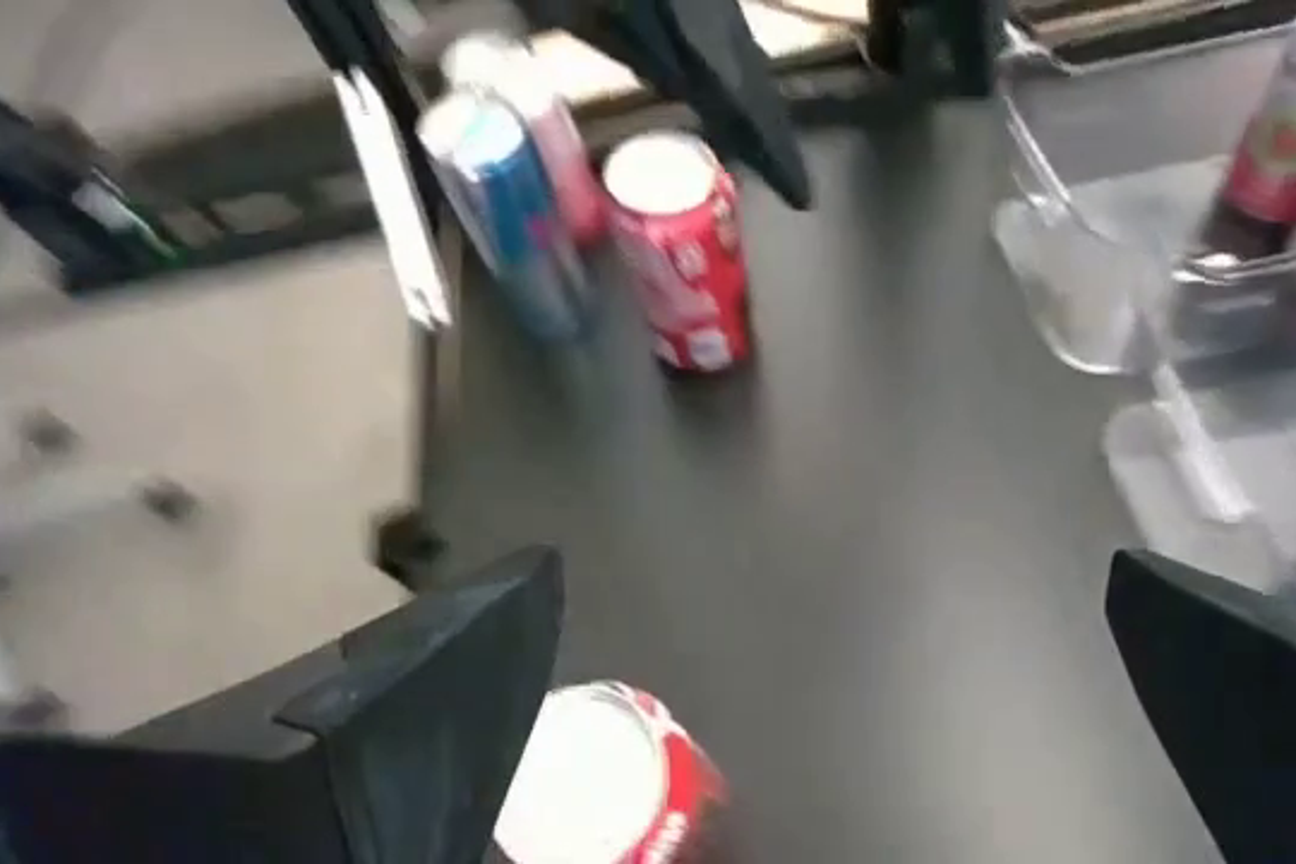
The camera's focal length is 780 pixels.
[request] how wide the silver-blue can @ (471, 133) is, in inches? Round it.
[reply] About 2 in across.
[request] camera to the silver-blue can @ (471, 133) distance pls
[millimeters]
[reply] 395 mm or so.
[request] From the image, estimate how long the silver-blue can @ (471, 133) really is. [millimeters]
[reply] 149 mm, roughly.
